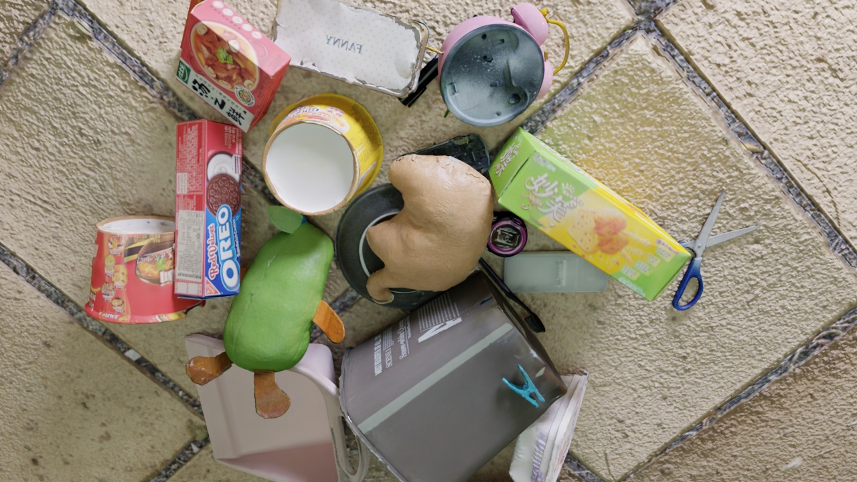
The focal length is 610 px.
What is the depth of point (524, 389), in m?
0.681
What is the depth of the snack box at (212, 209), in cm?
72.9
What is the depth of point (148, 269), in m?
0.708
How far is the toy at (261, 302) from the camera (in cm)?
76.2
